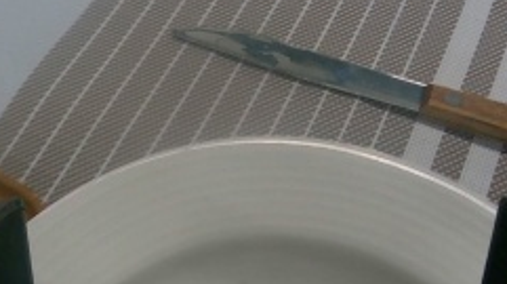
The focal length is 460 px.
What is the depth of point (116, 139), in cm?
18.3
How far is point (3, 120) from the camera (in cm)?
18.7
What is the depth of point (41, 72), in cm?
19.6
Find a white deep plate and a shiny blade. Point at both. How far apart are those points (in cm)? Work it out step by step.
White deep plate: at (259, 268), depth ≈ 14.4 cm
Shiny blade: at (308, 66), depth ≈ 19.4 cm
Offset in the image plane ≈ 8.1 cm
Depth offset = 19.4 - 14.4 = 5.0 cm
Straight-line distance = sqrt(offset in the image plane^2 + depth offset^2) = sqrt(8.1^2 + 5.0^2) = 9.5 cm
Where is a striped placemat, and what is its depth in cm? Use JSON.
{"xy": [472, 11], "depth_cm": 20.4}
